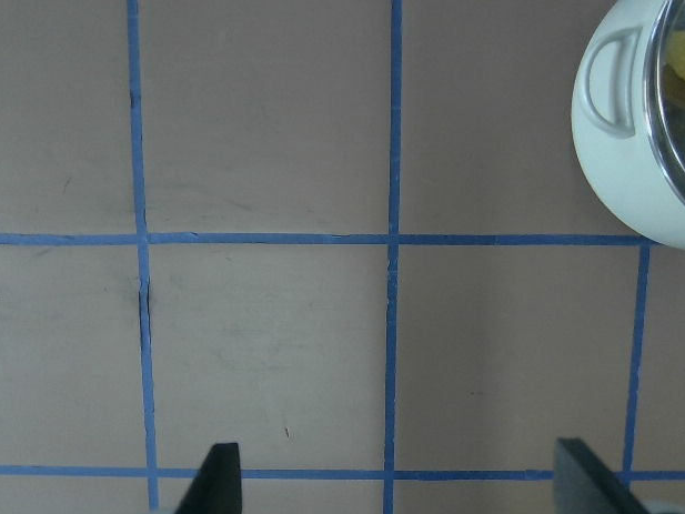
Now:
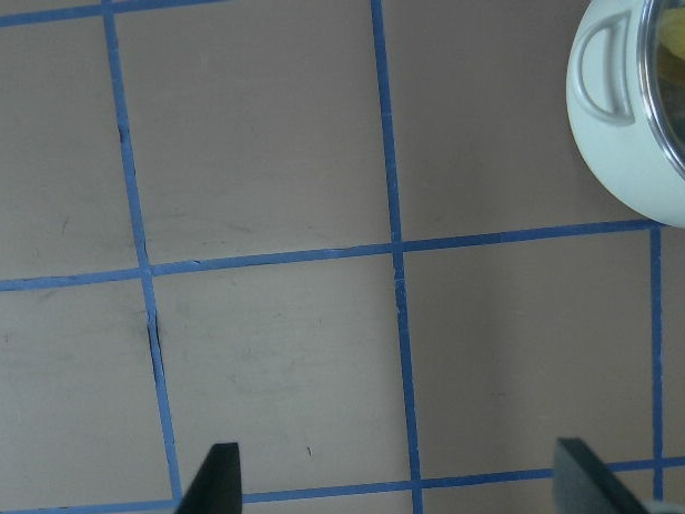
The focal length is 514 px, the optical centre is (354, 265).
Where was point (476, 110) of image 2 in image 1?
[484, 112]
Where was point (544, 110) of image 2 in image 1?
[549, 119]
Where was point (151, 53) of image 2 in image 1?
[170, 24]
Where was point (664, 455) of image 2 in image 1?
[633, 468]
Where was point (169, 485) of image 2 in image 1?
[144, 454]
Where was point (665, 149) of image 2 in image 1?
[662, 165]
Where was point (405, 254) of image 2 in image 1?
[401, 247]
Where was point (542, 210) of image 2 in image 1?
[538, 216]
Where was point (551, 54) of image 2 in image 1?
[561, 66]
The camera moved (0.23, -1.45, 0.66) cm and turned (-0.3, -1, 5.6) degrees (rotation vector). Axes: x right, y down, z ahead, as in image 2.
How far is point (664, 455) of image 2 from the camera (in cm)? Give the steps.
Same point in image 1: (633, 468)
Lens distortion: small
With the camera's turn undone = (633, 468) rotated by (0.3, 1, -5.6) degrees = (663, 438)
Disparity in y = 438 - 455 = -17 px
Pixels from centre = 438 - 265 = 173 px
Depth = (focal length · move down - pixels from centre · move ahead) / disparity = (514 · (-1.45) - 173 · 0.66) / (-17) = (-745.3 - 114.18) / (-17) = -859.48 / (-17) = 50.6 cm
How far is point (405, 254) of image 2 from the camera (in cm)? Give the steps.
Same point in image 1: (401, 247)
Lens distortion: small
With the camera's turn undone = (401, 247) rotated by (0.3, 1, -5.6) degrees = (408, 239)
Disparity in y = 239 - 254 = -15 px
Pixels from centre = 239 - 265 = -26 px
Depth = (focal length · move down - pixels from centre · move ahead) / disparity = (514 · (-1.45) - (-26) · 0.66) / (-15) = (-745.3 - (-17.16)) / (-15) = -728.14 / (-15) = 48.5 cm
